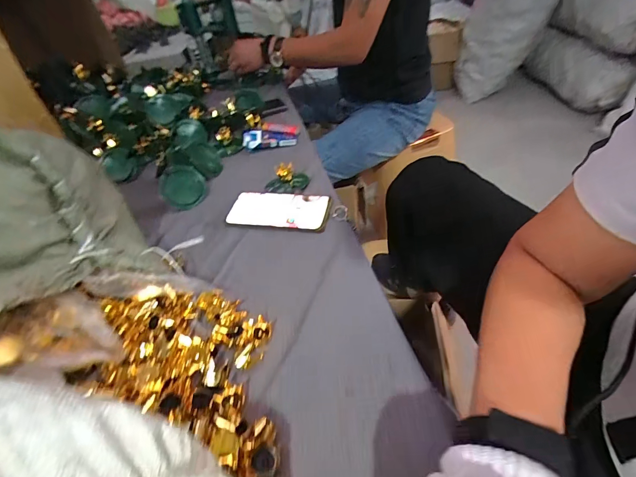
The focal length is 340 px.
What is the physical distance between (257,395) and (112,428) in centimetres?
13.8

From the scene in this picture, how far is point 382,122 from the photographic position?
3.360 ft

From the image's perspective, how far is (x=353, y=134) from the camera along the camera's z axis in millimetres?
1015

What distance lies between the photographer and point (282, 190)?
23.69 inches

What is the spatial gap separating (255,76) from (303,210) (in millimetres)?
720

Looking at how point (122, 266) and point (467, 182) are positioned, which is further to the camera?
point (467, 182)

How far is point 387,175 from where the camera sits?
4.189 feet

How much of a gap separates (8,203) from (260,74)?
87.2cm

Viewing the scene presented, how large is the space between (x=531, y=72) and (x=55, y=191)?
2361mm

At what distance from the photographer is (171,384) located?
0.322 meters

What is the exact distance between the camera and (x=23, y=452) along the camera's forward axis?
0.695 feet

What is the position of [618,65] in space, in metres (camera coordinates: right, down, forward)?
(1.553, -0.896, 1.801)

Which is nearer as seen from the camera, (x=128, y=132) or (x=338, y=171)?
(x=128, y=132)

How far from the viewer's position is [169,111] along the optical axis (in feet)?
2.574

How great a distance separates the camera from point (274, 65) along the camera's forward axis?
97.8cm

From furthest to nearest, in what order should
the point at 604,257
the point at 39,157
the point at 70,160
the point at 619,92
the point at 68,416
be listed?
the point at 619,92 → the point at 70,160 → the point at 39,157 → the point at 604,257 → the point at 68,416

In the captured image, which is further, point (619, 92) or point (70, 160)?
point (619, 92)

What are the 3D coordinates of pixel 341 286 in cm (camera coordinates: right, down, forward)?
(2.9, 5.9, 42.9)

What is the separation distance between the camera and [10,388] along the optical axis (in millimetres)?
231

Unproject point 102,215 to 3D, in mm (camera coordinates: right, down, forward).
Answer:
(-278, -29, 432)

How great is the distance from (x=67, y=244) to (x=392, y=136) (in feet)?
2.896

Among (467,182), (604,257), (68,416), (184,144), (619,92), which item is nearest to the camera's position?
(68,416)

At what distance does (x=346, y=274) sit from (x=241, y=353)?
0.164 meters
